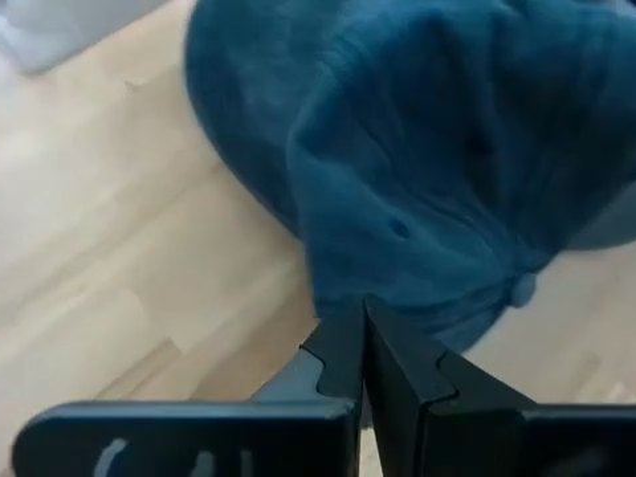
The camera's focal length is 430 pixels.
<question>Okay, pixel (400, 21) versus pixel (213, 263): which one's closer to the camera?</question>
<answer>Looks like pixel (400, 21).</answer>
<question>I want to know how far pixel (517, 330) is from the camera. A rough figure will do.</question>
<answer>Maybe 23 centimeters.</answer>
<question>Pixel (266, 329) — depth? A rough figure will do.</question>
<answer>Pixel (266, 329) sits about 22 centimeters away.</answer>
<question>Seen from the camera, which is farther off, pixel (278, 323) or pixel (290, 94)?</question>
<answer>It's pixel (278, 323).</answer>
<question>Range to pixel (81, 202)? A rough figure will do.</question>
<answer>About 23 centimeters.</answer>
<question>Kindly provide the distance between pixel (400, 21) and pixel (290, 94). A rough figure will do.</question>
<answer>Estimated: 5 centimeters.</answer>
